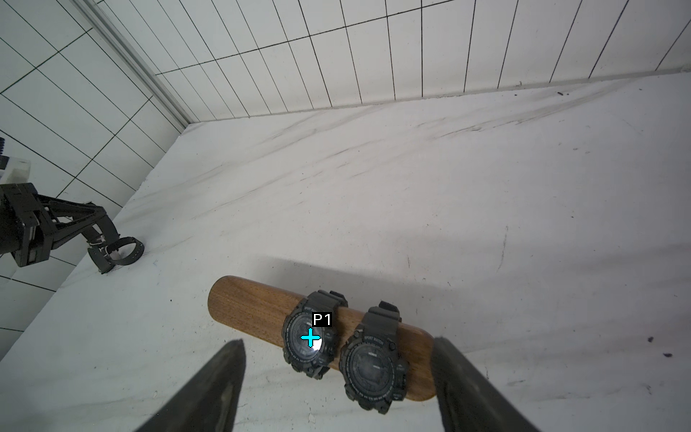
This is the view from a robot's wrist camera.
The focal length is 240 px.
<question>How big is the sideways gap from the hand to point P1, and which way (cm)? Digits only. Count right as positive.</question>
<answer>-2.3</answer>
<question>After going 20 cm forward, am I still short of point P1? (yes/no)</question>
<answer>no</answer>
